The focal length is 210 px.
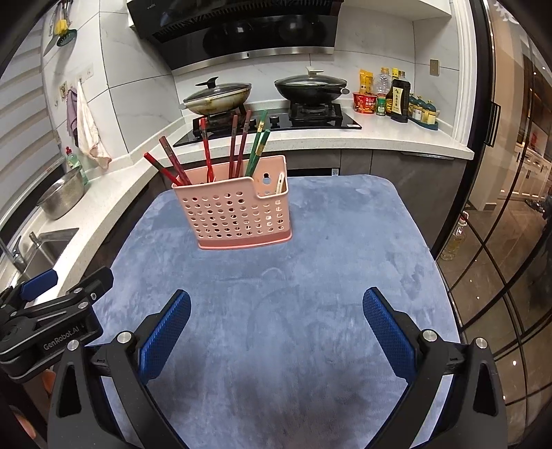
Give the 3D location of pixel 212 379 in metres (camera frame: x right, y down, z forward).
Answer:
(-0.088, 0.200, 0.230)

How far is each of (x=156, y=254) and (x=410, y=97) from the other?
136.8cm

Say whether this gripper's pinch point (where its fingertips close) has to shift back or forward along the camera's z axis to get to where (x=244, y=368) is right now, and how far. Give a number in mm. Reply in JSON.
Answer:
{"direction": "forward", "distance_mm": 114}

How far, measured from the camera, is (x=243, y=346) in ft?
0.871

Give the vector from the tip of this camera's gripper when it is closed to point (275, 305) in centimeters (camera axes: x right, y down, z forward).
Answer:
(-0.4, 7.4, 17.9)

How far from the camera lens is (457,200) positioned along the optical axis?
2.564 feet

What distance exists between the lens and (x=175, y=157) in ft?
1.081

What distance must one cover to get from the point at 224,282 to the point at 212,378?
0.529 feet

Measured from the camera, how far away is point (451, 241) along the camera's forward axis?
1.021m

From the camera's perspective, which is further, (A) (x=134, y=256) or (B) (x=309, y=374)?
(A) (x=134, y=256)

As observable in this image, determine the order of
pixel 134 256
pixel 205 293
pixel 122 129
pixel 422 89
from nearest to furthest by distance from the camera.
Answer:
pixel 205 293, pixel 134 256, pixel 122 129, pixel 422 89

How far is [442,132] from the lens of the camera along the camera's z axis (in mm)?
744

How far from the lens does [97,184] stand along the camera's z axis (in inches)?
25.38

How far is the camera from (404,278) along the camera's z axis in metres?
0.310

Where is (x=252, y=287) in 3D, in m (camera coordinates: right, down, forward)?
(-0.041, 0.089, 0.336)

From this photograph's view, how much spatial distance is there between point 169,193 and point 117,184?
9.46 inches

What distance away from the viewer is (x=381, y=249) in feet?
1.186

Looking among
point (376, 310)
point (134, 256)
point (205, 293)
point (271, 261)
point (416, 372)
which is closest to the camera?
point (416, 372)

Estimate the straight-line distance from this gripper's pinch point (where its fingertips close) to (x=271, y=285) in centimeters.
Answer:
21.1

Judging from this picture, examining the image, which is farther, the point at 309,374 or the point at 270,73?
the point at 270,73

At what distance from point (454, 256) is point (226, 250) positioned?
1535mm

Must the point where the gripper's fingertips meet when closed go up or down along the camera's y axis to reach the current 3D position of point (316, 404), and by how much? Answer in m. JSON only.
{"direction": "down", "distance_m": 0.176}

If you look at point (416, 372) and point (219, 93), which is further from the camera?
point (219, 93)

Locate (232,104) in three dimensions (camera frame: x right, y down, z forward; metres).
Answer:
(-0.193, -0.548, 0.785)

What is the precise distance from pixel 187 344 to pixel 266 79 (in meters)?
1.229

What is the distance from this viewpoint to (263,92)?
1.019m

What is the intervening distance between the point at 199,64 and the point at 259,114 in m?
0.466
